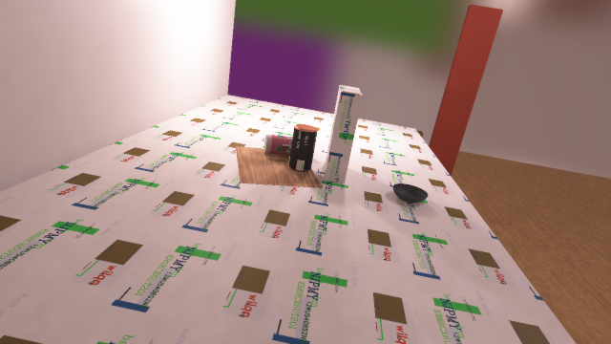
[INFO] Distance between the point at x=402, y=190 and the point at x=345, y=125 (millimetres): 239 millimetres
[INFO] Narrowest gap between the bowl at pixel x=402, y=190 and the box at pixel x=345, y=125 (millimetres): 127 millimetres
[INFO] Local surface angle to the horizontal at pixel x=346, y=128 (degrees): 90°
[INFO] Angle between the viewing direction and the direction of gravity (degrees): 70°
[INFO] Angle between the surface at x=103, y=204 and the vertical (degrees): 90°
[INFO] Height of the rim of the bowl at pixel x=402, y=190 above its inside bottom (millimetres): 21 millimetres
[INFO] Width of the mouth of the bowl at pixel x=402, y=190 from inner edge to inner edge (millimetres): 88 millimetres
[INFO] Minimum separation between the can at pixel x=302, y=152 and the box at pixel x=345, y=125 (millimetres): 40 millimetres
